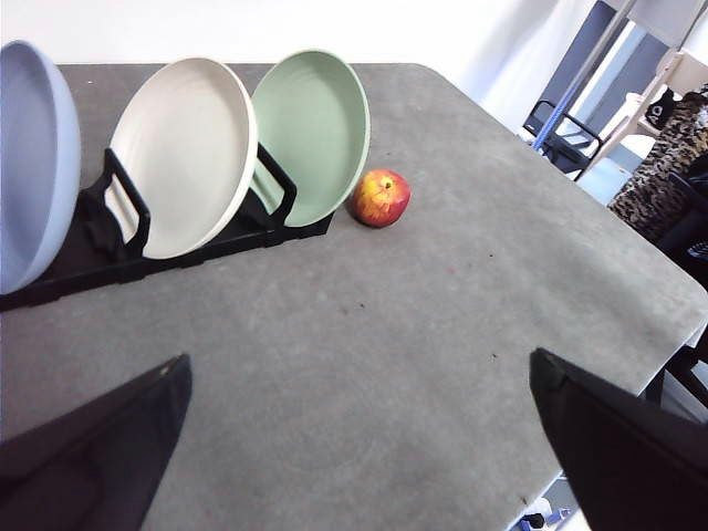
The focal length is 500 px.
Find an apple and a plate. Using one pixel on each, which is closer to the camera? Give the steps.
Apple: at (382, 193), depth ≈ 63.0 cm
Plate: at (185, 137), depth ≈ 51.5 cm
Compare the depths: 51.5 < 63.0
Closer to the camera: plate
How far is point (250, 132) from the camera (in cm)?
44.5
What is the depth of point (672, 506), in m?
0.083
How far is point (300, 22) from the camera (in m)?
0.886
